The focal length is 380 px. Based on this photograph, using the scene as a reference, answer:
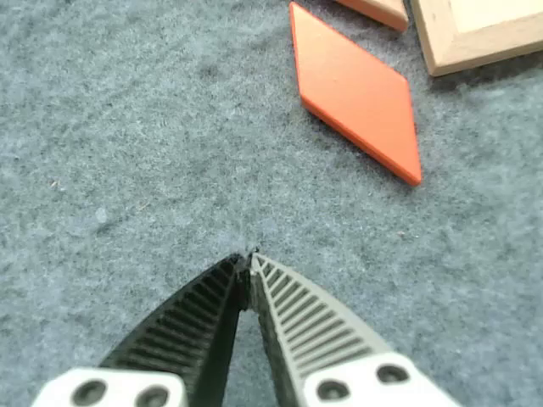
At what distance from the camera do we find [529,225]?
0.12 m

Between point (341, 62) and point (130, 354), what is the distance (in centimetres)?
10.5

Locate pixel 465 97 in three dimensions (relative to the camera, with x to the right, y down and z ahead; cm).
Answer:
(6.5, -3.6, 12.9)

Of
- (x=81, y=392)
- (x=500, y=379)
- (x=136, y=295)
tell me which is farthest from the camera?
(x=136, y=295)

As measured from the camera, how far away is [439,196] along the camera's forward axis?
0.420 ft

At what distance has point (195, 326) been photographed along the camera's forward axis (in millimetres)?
94

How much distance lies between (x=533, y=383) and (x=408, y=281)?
49 millimetres

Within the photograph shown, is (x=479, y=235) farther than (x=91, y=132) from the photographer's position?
No

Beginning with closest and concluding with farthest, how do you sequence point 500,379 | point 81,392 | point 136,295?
point 81,392 < point 500,379 < point 136,295

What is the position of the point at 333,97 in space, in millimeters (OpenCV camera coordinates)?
(20, -35, 126)

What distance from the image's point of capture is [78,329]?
0.476 ft

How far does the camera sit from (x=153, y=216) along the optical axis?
14.3cm

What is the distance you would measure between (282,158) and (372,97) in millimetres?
36

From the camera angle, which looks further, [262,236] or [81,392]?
[262,236]

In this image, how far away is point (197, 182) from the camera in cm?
14.1

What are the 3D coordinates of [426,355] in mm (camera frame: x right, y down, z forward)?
(50, 49, 125)

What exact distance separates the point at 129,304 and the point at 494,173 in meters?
0.14

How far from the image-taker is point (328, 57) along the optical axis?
128 millimetres

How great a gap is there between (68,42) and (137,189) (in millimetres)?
67

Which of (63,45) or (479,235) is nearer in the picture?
(479,235)

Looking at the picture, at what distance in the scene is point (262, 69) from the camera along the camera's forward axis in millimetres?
140

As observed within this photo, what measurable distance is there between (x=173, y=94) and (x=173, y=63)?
0.040 ft

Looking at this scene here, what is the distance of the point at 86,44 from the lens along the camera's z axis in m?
0.15
